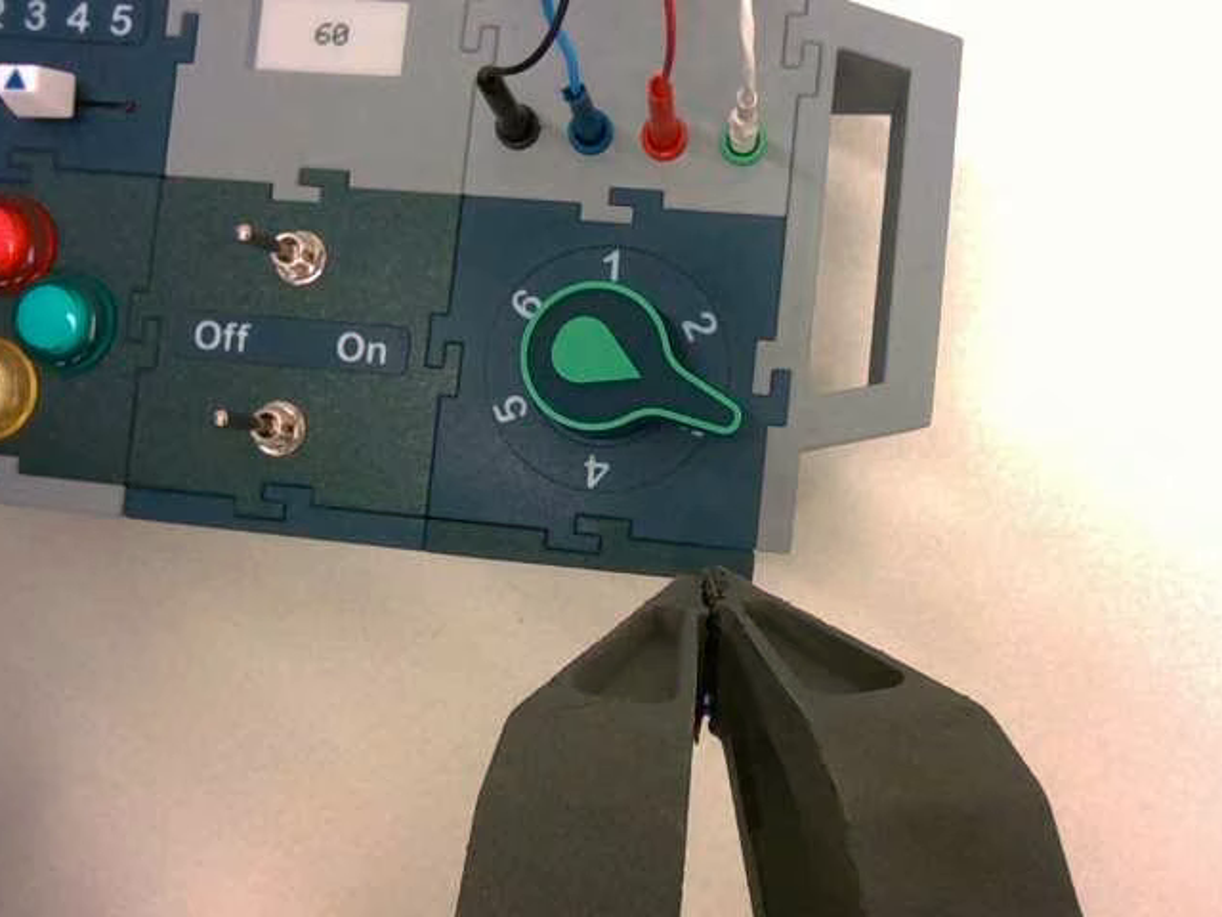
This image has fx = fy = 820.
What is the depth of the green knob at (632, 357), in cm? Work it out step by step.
Real size ≈ 3.9 cm
Edges: (631, 427), (633, 290)
Size in the image = √((633 − 631)² + (427 − 290)²) = 137 px
Distance from the camera = focal length × real size ÷ size in the image = 820 × 3.9 ÷ 137 = 23.3 cm
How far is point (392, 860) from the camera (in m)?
0.335
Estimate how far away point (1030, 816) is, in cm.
7.1
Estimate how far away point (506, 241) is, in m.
0.250
